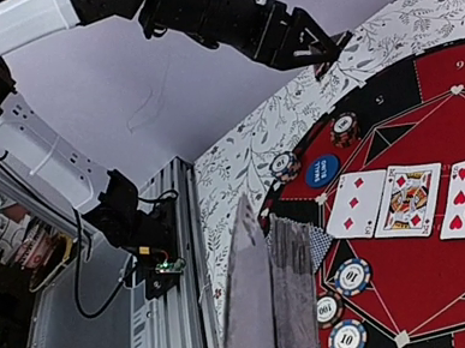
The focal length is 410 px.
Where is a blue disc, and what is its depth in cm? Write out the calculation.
Location: (325, 166)
Opposite edges: (308, 185), (336, 157)
Size in pixels = sqrt((336 - 308)^2 + (185 - 157)^2) = 40 px
Actual size ≈ 4.9 cm
Distance from the camera = focal length * actual size / size in pixels = 410 * 4.9 / 40 = 50.2 cm
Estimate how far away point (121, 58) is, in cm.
67.3
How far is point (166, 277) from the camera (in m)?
0.568
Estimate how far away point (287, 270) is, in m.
0.086
